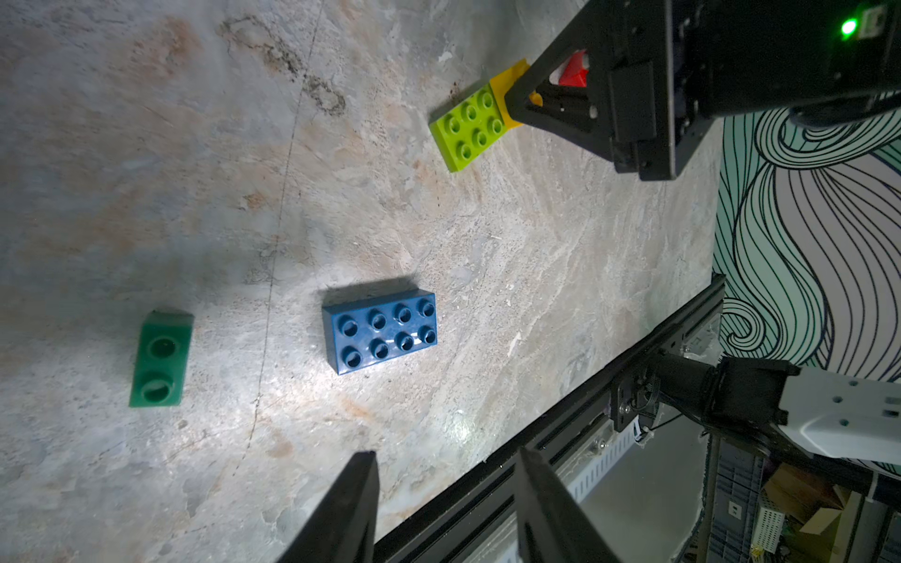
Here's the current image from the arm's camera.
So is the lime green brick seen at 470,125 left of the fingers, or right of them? Right.
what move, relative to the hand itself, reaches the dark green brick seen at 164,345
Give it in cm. The move is 10.8 cm to the left, 1.4 cm up and 3.7 cm forward.
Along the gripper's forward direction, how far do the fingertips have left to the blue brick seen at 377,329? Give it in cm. The blue brick seen at 377,329 is 7.9 cm ahead.
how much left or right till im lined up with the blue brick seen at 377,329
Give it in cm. Something like 3.6 cm to the left.
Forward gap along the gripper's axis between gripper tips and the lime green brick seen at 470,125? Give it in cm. Roughly 16.1 cm.
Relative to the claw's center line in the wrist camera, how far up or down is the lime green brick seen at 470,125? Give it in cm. Approximately 8.3 cm up.
